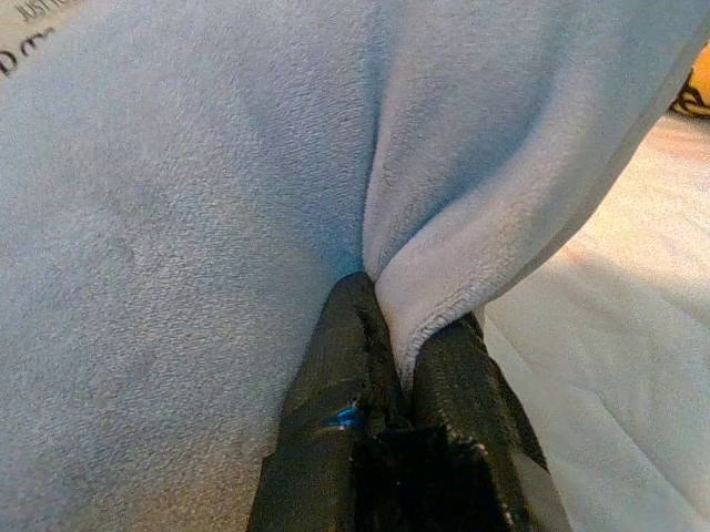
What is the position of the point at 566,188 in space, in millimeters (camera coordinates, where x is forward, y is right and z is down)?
(73, 35, -12)

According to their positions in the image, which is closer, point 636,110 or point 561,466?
point 636,110

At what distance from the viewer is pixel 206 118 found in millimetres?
90

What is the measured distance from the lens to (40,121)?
0.312ft

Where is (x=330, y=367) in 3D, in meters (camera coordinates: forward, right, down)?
(0.067, -0.004, 0.016)

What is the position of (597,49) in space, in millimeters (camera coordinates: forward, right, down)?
(73, 40, -35)

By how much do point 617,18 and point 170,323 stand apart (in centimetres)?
9.1

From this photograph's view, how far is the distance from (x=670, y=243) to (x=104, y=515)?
364 millimetres

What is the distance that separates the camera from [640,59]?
7.5 centimetres

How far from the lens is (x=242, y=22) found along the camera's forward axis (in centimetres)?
9.3

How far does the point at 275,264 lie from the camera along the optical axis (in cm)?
9.0

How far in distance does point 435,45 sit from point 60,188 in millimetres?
77

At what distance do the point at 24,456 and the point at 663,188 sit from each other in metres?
0.423

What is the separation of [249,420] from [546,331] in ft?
0.885

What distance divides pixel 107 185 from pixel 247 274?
32mm

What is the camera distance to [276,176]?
92 millimetres

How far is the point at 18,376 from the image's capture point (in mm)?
73

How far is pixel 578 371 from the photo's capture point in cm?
27.2

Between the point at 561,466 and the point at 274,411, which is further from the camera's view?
the point at 561,466

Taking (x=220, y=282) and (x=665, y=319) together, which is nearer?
(x=220, y=282)

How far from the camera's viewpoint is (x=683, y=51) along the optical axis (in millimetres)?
77
